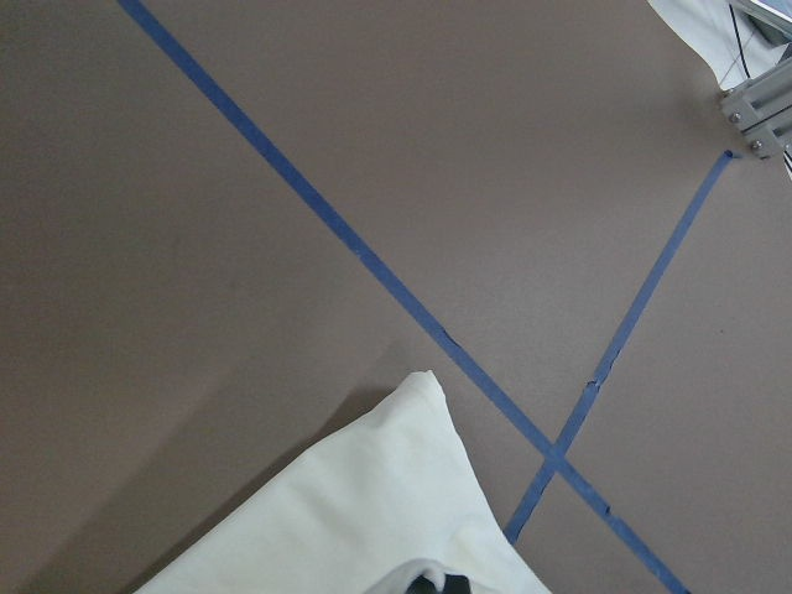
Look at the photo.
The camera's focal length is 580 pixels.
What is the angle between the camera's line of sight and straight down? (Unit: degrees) 31 degrees
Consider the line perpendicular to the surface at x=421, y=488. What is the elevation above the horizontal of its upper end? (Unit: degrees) 79 degrees
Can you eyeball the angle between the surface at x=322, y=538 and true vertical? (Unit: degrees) 80 degrees
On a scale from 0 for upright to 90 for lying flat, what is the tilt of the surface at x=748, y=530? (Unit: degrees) 90 degrees
